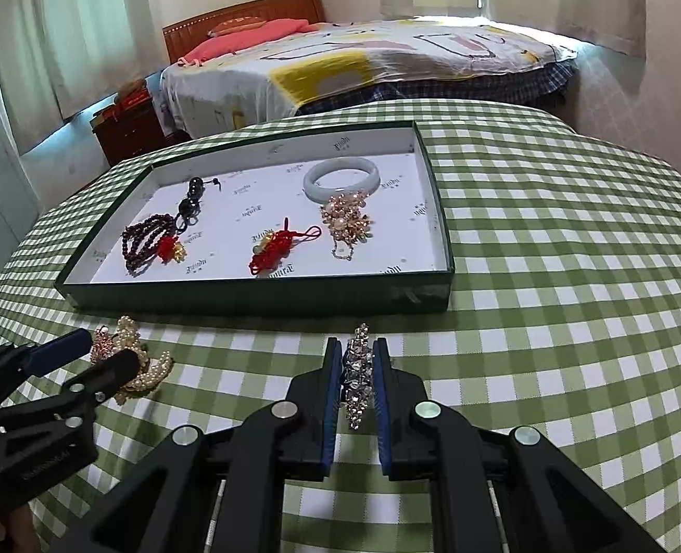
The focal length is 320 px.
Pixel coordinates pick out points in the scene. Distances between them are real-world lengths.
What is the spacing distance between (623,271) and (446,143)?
22.7 cm

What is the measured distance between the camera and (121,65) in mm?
1526

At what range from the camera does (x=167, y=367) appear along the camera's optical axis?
176 millimetres

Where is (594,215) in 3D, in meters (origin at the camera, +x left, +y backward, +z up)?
(-0.223, -0.214, 0.053)

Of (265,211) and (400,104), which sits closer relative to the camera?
(265,211)

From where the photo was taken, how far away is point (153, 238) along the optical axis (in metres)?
0.27

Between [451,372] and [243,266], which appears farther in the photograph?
[243,266]

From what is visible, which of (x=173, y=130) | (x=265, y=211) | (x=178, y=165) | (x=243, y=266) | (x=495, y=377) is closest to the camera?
(x=495, y=377)

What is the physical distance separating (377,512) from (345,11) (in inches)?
115.07

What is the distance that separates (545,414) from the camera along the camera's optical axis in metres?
0.12

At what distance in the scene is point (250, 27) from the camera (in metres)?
1.66

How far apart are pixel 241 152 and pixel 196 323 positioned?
0.22 meters

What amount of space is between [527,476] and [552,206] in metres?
0.25

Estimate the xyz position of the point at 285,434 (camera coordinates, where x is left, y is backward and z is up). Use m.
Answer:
(0.013, -0.069, -0.038)

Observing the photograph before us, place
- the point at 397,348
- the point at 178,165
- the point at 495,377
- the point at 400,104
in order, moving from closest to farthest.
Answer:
the point at 495,377 → the point at 397,348 → the point at 178,165 → the point at 400,104

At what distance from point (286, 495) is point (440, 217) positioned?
0.18 metres

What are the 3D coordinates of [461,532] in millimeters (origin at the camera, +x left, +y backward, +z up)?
(-19, -37, -42)

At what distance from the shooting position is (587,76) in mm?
948

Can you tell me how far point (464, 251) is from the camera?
209 mm

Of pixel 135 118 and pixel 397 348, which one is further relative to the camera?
pixel 135 118

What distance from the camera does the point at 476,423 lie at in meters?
0.13

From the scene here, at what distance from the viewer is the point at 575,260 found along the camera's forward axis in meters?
0.18

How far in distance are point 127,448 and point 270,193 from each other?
248 mm
